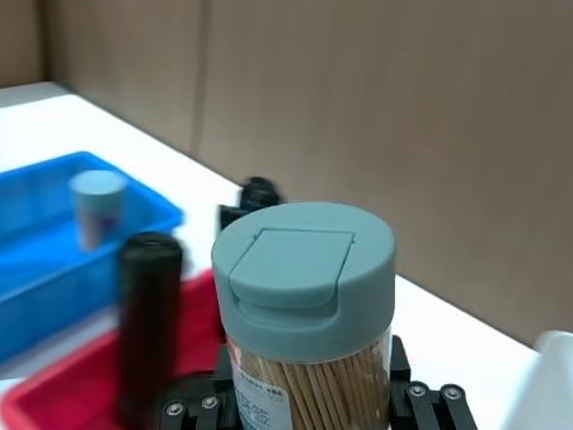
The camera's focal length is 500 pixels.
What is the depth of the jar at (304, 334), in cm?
11.9
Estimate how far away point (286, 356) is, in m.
0.108
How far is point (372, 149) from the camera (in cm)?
56.8
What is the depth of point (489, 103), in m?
0.474
